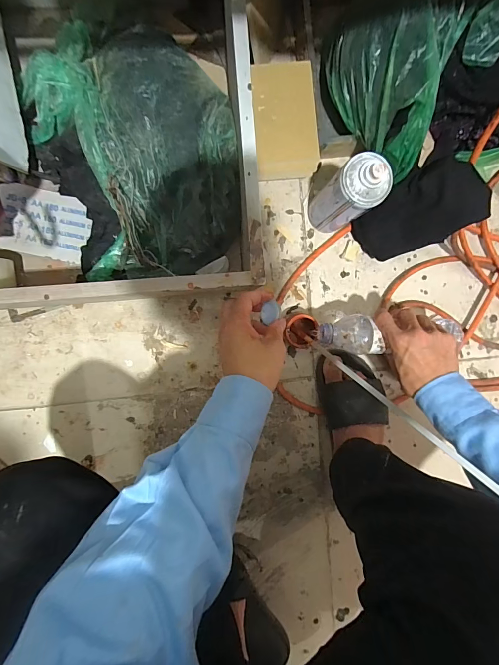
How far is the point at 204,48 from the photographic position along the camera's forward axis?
1.658ft

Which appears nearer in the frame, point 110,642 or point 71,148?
point 110,642

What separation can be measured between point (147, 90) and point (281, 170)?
20.3cm

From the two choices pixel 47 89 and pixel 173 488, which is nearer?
pixel 173 488

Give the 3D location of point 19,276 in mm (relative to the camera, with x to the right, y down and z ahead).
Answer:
(-344, -84, 515)

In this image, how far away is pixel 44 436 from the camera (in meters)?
0.56

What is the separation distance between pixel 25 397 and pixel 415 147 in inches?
26.81

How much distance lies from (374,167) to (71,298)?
0.38 meters

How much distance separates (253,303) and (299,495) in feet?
1.28

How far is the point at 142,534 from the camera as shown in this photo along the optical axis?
0.27 m

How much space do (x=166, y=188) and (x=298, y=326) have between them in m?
0.28

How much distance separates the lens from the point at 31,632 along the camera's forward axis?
0.731 feet

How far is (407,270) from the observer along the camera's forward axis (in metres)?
0.59

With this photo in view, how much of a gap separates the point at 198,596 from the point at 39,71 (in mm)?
642

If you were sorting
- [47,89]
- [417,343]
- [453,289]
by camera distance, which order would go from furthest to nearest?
[453,289]
[47,89]
[417,343]

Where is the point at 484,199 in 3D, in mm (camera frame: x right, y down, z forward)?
(321, -182, 472)

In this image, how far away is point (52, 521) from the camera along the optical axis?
29.3 centimetres

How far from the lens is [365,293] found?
0.59 m

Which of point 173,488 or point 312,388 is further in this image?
point 312,388

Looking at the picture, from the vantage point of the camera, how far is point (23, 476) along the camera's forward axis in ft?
0.95

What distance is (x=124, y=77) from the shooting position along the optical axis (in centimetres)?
44.8

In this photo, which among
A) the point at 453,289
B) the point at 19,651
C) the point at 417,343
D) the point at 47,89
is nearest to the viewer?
the point at 19,651

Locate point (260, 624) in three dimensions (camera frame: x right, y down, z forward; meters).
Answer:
(0.018, 0.479, 0.565)
